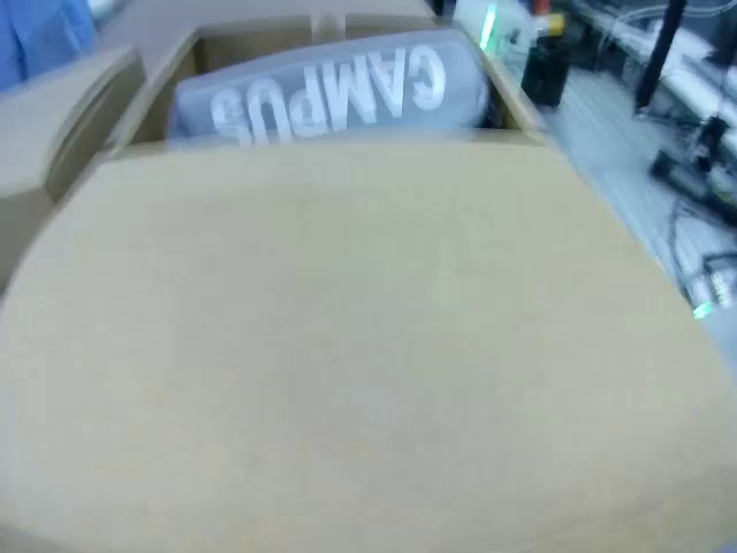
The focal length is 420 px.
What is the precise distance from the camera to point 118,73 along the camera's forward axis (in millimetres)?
258

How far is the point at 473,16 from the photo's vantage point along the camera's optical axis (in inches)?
28.62

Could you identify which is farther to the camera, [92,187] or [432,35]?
[432,35]

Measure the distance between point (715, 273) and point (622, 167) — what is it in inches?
8.85

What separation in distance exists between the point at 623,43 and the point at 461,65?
79.2cm

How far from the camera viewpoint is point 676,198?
0.531 m

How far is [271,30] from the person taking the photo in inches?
11.74

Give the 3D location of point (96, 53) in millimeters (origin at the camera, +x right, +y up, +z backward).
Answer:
(-405, 341, -460)

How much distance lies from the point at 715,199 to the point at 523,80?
39.4 centimetres

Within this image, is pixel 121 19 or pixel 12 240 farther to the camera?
pixel 121 19

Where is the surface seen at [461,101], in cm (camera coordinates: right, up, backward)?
(5.9, 11.4, -24.3)

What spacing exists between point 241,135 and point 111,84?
13.7 cm

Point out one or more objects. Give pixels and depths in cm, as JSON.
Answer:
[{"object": "pouch", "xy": [335, 93], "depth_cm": 23.9}]

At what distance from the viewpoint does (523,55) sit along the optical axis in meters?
0.736

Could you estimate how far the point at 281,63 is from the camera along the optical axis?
232 millimetres

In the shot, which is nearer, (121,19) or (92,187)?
(92,187)

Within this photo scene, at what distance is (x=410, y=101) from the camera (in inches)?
9.69

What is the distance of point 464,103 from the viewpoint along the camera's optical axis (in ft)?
0.795
